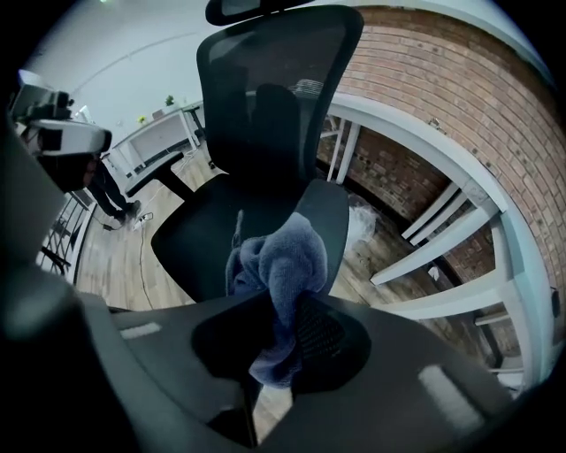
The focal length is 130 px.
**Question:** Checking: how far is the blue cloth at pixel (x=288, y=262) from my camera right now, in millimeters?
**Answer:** approx. 93 millimetres

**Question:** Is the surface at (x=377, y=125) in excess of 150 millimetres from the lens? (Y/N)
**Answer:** Y

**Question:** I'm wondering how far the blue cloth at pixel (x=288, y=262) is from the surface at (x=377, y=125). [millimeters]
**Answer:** approx. 459 millimetres

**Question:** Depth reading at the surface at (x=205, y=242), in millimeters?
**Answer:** approx. 366 millimetres

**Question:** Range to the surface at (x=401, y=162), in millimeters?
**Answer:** approx. 652 millimetres

